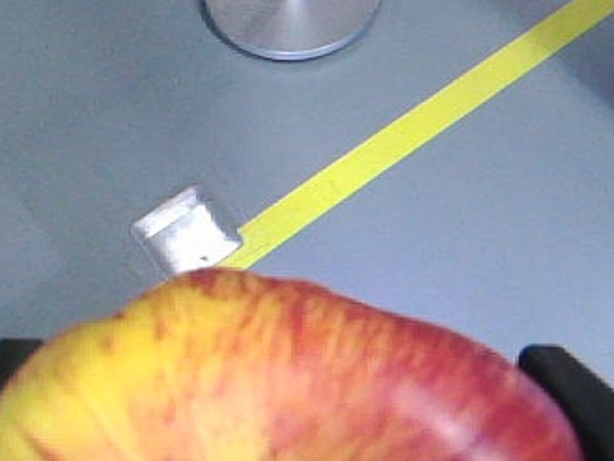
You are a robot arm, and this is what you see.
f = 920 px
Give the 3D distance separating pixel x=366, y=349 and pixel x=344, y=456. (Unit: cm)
Straight line: 1.1 cm.

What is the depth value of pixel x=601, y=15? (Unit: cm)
It's 139.9 cm away.

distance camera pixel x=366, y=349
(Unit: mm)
Pixel x=366, y=349 sits about 99 mm away.

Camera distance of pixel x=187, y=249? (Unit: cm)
123.5 cm or so.

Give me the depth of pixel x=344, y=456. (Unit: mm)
Close to 95 mm.

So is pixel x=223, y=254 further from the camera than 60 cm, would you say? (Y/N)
Y

